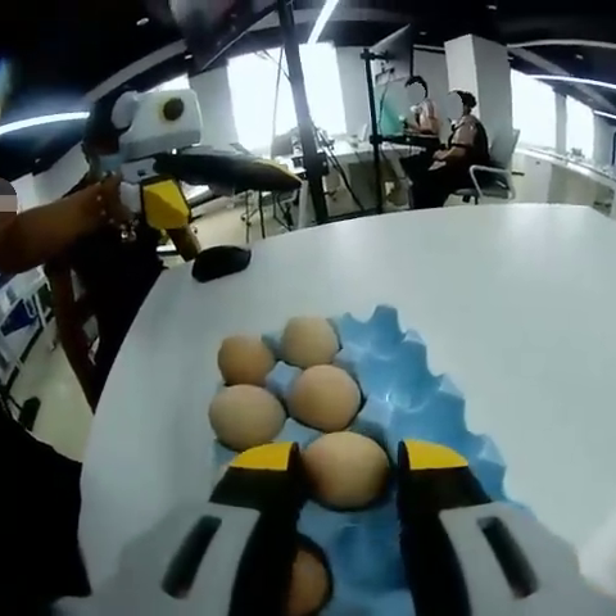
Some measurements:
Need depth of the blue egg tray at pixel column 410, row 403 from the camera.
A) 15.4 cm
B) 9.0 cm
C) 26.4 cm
A
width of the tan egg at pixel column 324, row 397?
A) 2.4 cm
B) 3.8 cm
B
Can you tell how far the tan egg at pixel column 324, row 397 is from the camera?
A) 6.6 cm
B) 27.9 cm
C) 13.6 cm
C
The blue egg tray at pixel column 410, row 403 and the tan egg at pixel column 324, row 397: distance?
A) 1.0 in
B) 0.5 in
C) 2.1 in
C
